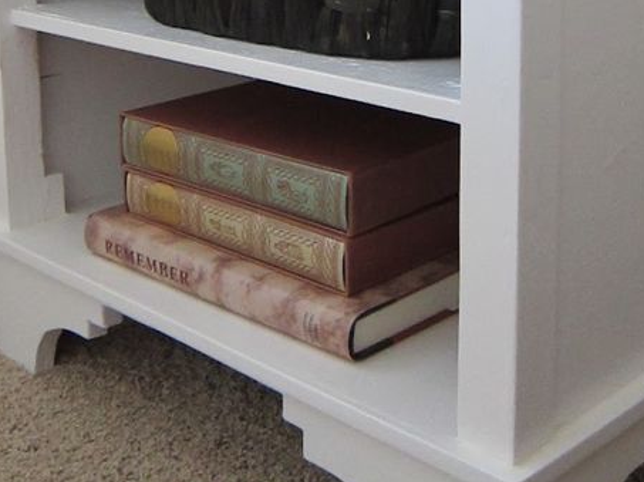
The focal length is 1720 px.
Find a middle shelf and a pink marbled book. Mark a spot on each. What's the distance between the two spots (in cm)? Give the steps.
Middle shelf: pixel (255, 61), depth ≈ 119.6 cm
Pink marbled book: pixel (277, 286), depth ≈ 124.5 cm
Offset across the image ≈ 16.6 cm
Depth offset = 124.5 - 119.6 = 4.9 cm
Distance = √(offset across the image² + depth offset²) = √(16.6² + 4.9²) = 17.3 cm
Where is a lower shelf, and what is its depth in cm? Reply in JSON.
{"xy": [270, 357], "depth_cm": 120.2}
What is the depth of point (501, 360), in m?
1.057
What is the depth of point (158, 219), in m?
1.375
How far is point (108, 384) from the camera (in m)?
1.395
